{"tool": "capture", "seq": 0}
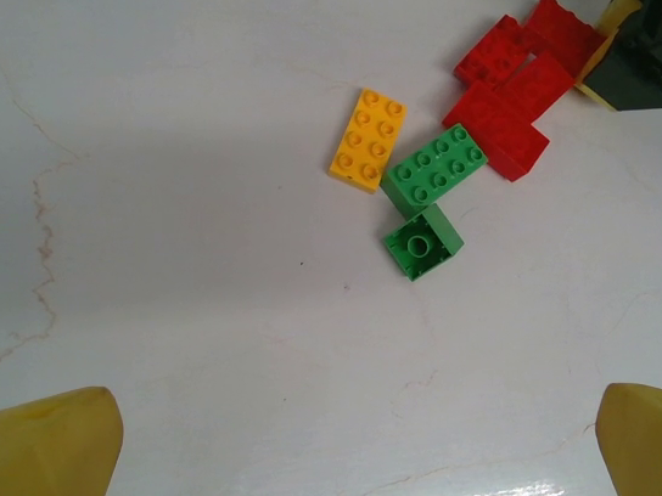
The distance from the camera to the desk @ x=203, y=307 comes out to 0.270 m.
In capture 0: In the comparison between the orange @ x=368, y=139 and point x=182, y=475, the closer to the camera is point x=182, y=475.
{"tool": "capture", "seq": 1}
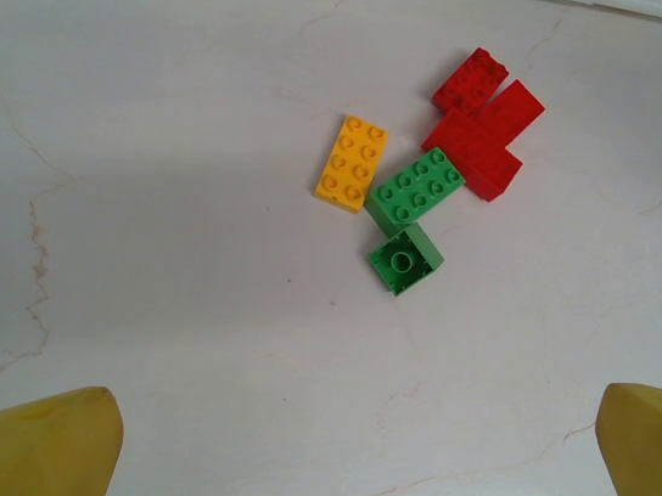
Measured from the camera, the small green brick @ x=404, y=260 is 0.299 m away.
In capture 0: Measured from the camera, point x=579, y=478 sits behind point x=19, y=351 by 0.041 m.
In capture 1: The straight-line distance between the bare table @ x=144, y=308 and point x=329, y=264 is 0.111 m.
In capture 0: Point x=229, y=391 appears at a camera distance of 0.264 m.
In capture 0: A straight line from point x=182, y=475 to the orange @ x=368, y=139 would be 0.215 m long.
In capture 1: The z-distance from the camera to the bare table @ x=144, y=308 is 0.275 m.
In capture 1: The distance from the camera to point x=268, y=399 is 0.277 m.
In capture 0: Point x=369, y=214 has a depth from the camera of 0.298 m.
